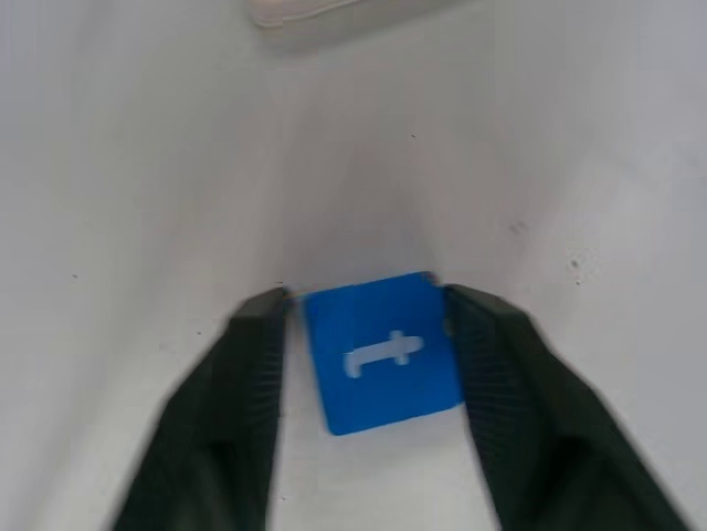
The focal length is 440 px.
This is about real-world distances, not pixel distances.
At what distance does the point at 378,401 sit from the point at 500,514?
0.108ft

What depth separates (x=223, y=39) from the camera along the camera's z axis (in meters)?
0.105

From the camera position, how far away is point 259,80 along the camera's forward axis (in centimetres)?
10.6

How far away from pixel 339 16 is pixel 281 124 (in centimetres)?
3.1

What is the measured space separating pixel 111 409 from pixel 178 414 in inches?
1.75

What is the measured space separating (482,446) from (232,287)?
64 millimetres

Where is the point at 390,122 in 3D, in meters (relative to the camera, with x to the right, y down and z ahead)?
(0.011, -0.035, 0.108)

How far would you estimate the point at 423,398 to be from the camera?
9.8 centimetres

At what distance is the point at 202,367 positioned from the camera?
0.072 meters

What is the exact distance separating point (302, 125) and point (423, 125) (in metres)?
0.030

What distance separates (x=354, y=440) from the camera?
0.097 m

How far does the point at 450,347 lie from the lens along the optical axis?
97 mm

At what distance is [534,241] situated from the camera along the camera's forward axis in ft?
0.363

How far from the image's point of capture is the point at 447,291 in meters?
0.100

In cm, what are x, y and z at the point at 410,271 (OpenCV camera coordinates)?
(1.5, 0.2, 10.5)

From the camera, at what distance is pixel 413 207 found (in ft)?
0.355

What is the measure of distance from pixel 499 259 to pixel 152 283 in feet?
0.277

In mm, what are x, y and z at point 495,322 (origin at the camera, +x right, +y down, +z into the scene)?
(26, 10, 76)
